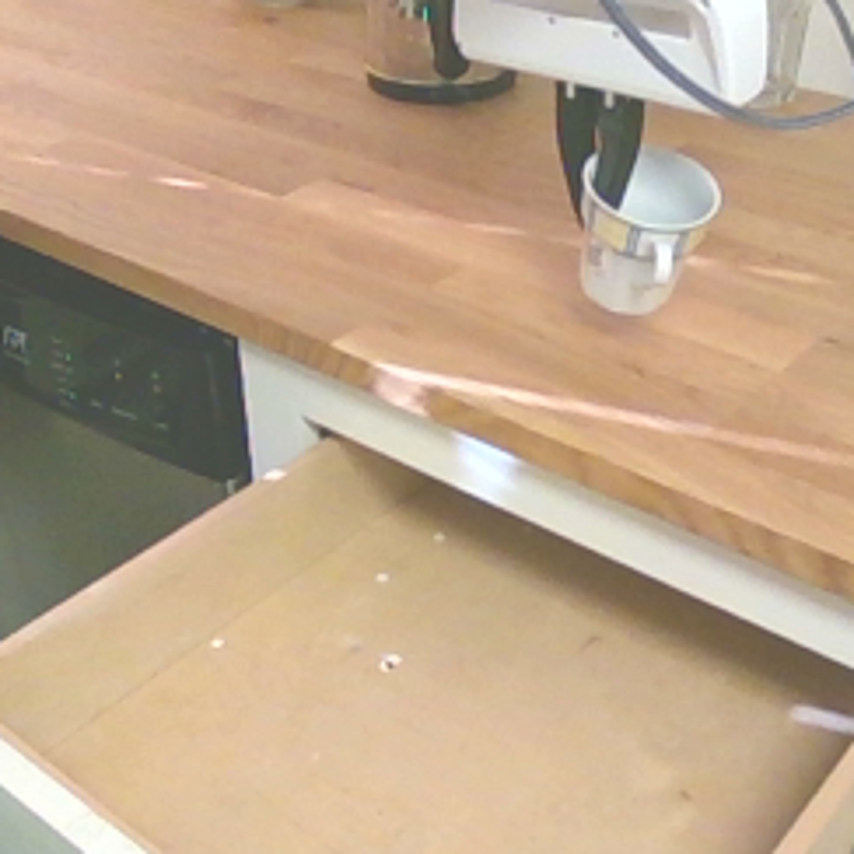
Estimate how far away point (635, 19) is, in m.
0.750
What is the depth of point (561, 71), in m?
0.798
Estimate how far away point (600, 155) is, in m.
0.814
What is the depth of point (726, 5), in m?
0.701
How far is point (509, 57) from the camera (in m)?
0.819
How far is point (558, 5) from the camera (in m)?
0.781
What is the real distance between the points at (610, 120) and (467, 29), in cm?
10.9
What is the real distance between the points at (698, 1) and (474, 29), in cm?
16.2
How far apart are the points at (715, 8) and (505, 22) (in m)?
0.148
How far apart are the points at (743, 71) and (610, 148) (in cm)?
10.5
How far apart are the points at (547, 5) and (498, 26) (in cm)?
4.0
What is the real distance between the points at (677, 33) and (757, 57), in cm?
4.5
